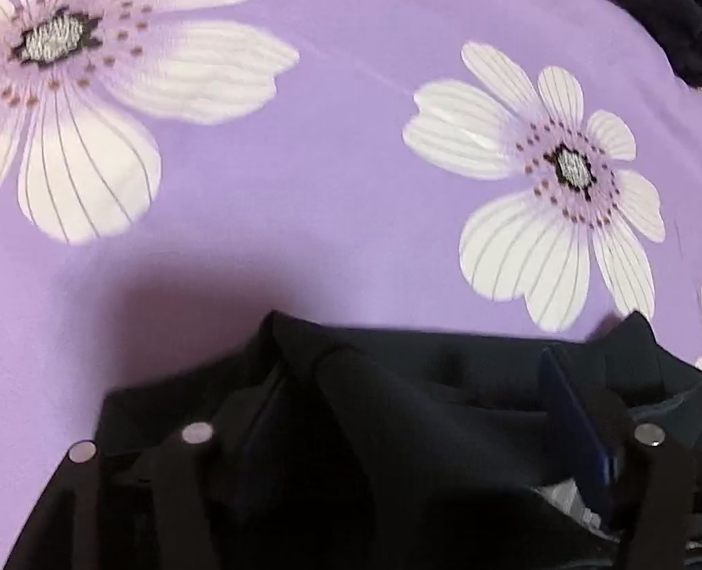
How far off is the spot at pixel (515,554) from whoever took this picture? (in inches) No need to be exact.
3 in
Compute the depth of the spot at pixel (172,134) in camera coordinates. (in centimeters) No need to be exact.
17 cm
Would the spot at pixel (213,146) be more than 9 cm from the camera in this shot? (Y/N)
Y
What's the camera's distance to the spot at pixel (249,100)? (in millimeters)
185 mm
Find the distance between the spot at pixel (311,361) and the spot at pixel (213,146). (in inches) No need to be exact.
4 in
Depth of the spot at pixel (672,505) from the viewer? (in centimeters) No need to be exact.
5 cm
